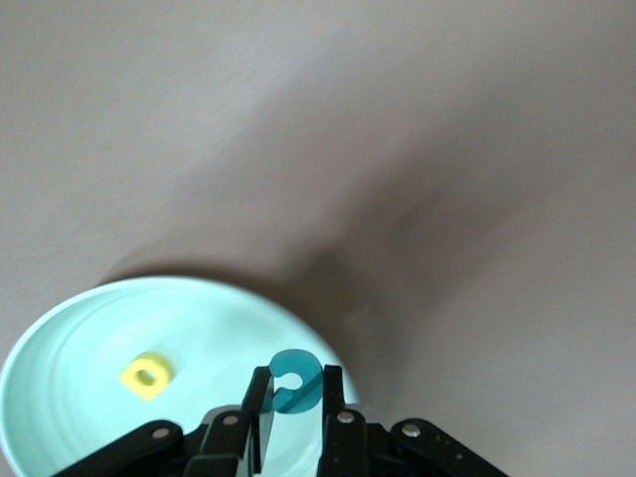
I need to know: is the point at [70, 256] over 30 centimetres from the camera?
no
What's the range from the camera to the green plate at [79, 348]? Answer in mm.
213 millimetres
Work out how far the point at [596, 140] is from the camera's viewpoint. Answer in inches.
7.8 inches
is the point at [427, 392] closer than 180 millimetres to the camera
no
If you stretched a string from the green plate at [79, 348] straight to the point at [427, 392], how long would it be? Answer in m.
0.208 metres
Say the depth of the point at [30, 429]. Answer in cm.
21.7 centimetres
